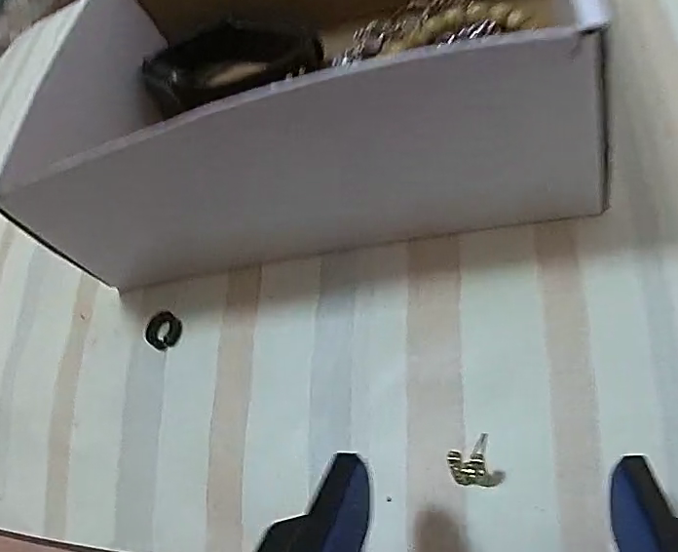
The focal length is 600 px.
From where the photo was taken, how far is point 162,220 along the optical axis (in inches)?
6.96

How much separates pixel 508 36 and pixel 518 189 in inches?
2.09

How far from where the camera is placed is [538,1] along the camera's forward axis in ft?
0.68

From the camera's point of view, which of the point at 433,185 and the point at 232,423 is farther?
the point at 232,423

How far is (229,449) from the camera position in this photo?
17.5cm

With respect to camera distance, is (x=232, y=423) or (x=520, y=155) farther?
(x=232, y=423)

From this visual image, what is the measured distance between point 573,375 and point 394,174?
0.07 meters

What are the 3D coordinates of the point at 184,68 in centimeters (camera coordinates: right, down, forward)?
(-7.3, -9.2, 25.5)

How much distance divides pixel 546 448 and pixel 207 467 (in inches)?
3.96

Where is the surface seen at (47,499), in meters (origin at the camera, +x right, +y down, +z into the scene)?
(-0.115, 0.079, 0.197)

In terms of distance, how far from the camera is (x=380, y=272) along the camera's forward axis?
18.1cm

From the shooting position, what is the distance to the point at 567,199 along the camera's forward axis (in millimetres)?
155

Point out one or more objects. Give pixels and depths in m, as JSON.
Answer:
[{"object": "small gold trinket", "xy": [474, 468], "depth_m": 0.143}]

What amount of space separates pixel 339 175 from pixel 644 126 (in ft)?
0.32

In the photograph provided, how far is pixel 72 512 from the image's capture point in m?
0.19

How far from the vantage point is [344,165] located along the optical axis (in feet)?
0.49

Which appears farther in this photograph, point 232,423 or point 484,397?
point 232,423

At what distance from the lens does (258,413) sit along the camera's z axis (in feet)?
0.58
